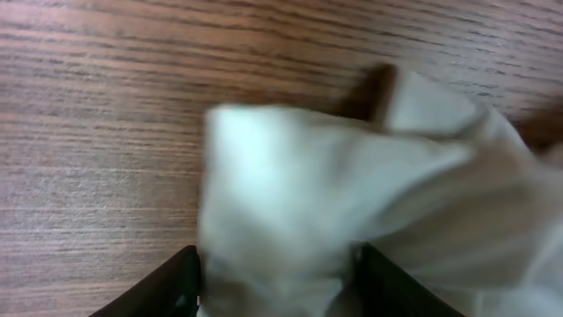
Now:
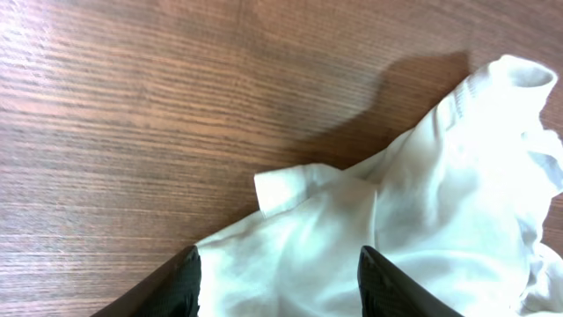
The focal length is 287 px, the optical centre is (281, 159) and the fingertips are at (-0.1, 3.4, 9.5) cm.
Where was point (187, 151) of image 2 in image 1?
[192, 76]
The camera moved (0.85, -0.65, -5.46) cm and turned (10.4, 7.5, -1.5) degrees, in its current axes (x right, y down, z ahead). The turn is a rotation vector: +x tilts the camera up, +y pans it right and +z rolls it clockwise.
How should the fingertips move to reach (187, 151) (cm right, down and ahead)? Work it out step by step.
Same point in image 1: (192, 76)
Lens distortion: small
Without the rotation = (192, 76) rotated by (-10.4, -7.5, 1.5) degrees = (155, 125)
Parallax in x = 155 - 187 = -32 px
Pixels from centre = 155 - 281 = -126 px
Depth = (focal length × move right - pixels from centre × move ahead) / parallax = (287 × 0.85 - (-126) × (-5.46)) / (-32) = (243.95 - 687.96) / (-32) = -444.01 / (-32) = 13.9 cm
Right of the camera = (x - centre x) × depth / focal length = (187 - 281) × 13.9 / 287 = -4.6 cm
Down from the camera = (y - centre y) × depth / focal length = (151 - 159) × 13.9 / 287 = -0.4 cm
Offset = (right, down, depth) - fingertips = (-4.6, -0.4, 13.9) - (-0.1, 3.4, 9.5) = (-4.5, -3.8, 4.4) cm
Is that point where the fingertips would close? no
